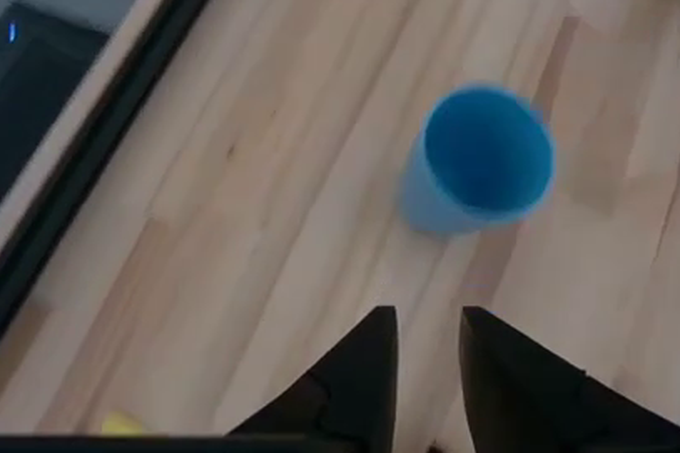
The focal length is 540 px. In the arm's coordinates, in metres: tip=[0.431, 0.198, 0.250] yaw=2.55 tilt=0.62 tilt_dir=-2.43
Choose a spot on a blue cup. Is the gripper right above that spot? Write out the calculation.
Blue cup: pixel (477, 179)
Going straight down, the gripper lands at: (329, 365)
Gap right in the image ≈ 0.097 m
Gap up in the image ≈ 0.128 m
Image right, in the arm's axes = (cos(yaw), sin(yaw)) = (cos(2.55), sin(2.55)) = (-0.830, 0.558)
Image up, in the arm's axes = (-sin(yaw), cos(yaw)) = (-0.558, -0.830)
Move = gap right × image right + gap up × image up = 0.097 × (-0.830, 0.558) + 0.128 × (-0.558, -0.830) = (-0.152, -0.052) m
Target = tip + move = (0.431, 0.198) + (-0.152, -0.052) = (0.279, 0.146) m
Length of the move = √((-0.152)² + (-0.052)²) = 0.161 m
Lined up (within 0.02 m)? 0.161 ≥ 0.02, so no
